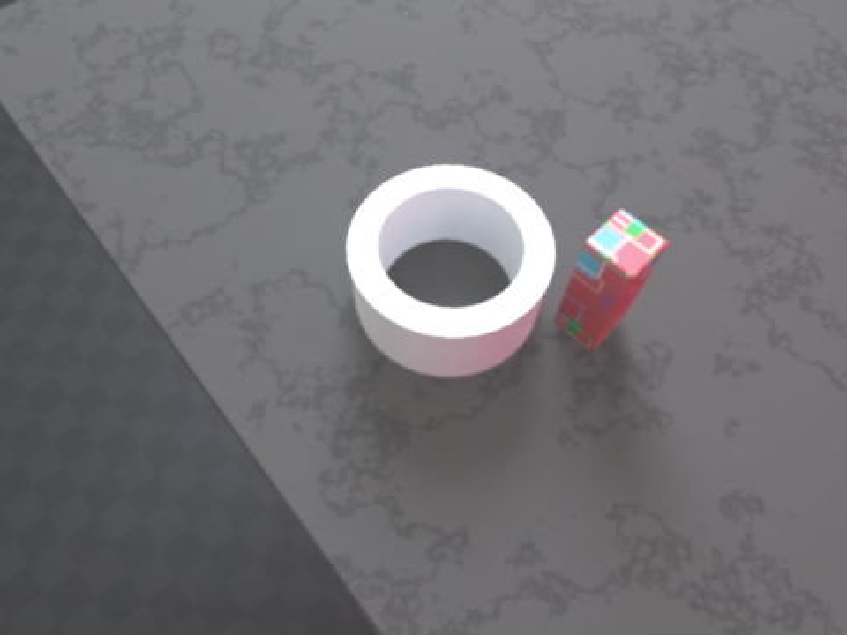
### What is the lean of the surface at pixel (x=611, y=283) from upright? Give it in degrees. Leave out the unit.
0

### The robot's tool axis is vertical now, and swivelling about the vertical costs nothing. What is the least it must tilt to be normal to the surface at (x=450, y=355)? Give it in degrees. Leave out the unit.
90

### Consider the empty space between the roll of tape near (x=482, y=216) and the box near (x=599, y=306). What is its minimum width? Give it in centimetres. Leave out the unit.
1.0

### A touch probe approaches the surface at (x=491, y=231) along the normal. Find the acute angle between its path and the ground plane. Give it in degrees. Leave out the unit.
0

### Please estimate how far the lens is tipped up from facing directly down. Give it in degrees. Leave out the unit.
29

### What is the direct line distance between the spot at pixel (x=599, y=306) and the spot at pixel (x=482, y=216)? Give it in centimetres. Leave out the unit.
8.5

